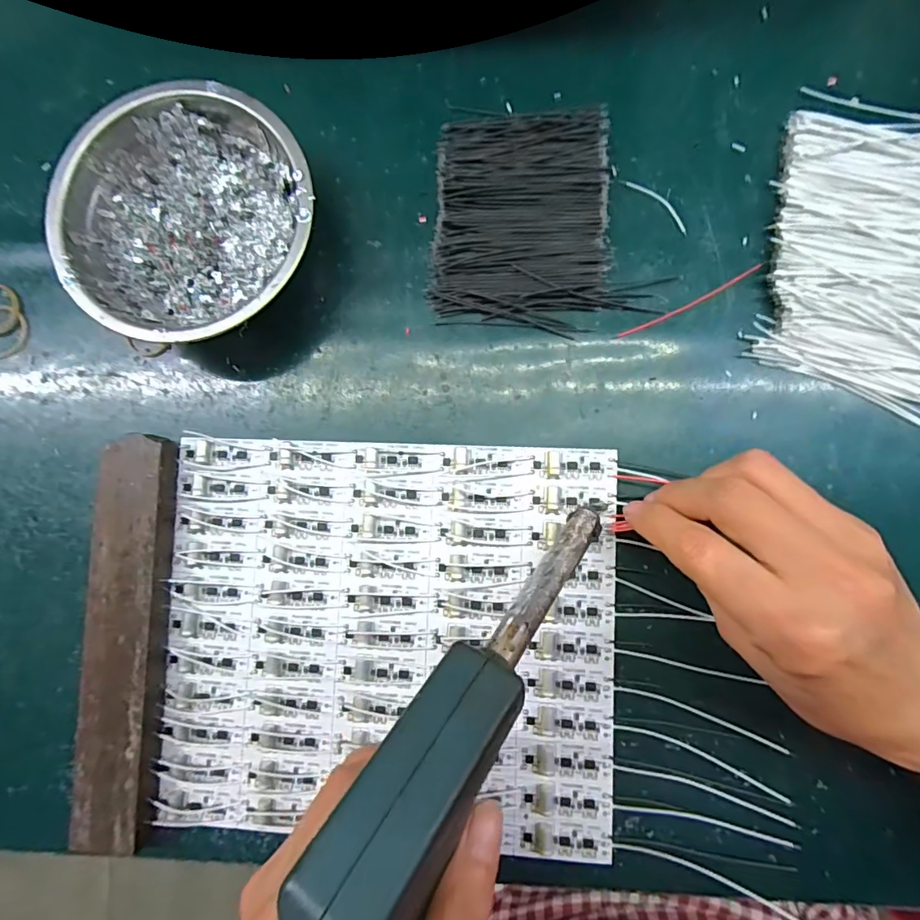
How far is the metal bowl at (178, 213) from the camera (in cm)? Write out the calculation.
Endpoints: (43, 213), (313, 213)
True span ≈ 13.8 cm
Span in the image = 313 - 43 = 270 px
Focal length ≈ 490 px
Distance = focal length · true span / span in the image = 490 · 13.8 / 270 = 25.0 cm
